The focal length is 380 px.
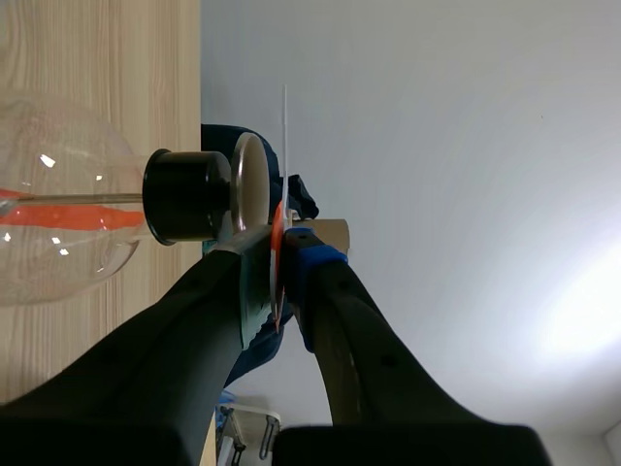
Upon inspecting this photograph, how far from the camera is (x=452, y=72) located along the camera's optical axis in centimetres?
85.6

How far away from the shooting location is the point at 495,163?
1.010 m

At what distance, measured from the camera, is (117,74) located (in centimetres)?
32.4

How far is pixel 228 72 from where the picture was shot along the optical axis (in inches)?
33.90

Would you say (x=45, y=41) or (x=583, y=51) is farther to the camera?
(x=583, y=51)

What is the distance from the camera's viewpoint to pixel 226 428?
204.1cm

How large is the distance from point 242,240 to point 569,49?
0.989 metres

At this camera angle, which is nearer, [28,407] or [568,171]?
[28,407]

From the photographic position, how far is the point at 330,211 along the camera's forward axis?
44.82 inches

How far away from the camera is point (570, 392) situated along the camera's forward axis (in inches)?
73.86

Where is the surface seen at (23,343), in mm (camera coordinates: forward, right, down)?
(221, -173, 66)

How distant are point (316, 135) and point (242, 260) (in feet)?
2.957

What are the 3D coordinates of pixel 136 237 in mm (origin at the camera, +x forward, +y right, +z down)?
(158, -75, 3)

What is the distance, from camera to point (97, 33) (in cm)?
29.8

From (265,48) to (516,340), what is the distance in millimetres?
1490

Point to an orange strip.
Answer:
(277, 231)

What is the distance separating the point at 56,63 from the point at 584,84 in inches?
40.38

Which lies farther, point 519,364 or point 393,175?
point 519,364
